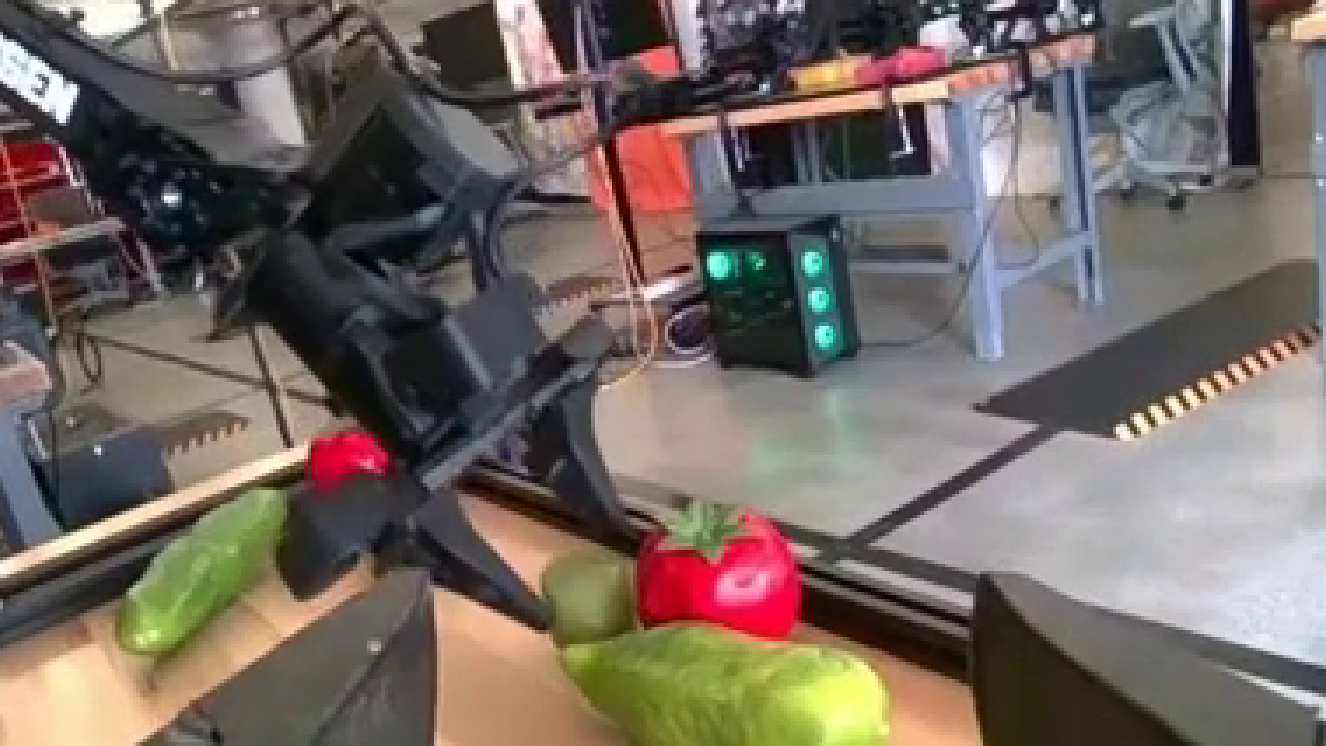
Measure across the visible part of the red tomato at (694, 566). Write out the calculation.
True span: about 6.4 cm
Endpoints: (638, 560), (798, 578)
Apparent span = sqrt((798 - 638)^2 + (578 - 560)^2) = 161 px
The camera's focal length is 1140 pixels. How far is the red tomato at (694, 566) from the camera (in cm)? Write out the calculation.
Distance = focal length * true span / apparent span = 1140 * 6.4 / 161 = 45.3 cm
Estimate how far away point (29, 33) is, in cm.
50.5
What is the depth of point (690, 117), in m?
4.069
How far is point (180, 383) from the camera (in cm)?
436.5
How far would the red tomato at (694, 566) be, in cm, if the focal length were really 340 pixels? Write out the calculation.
Distance = focal length * true span / apparent span = 340 * 6.4 / 161 = 13.5 cm
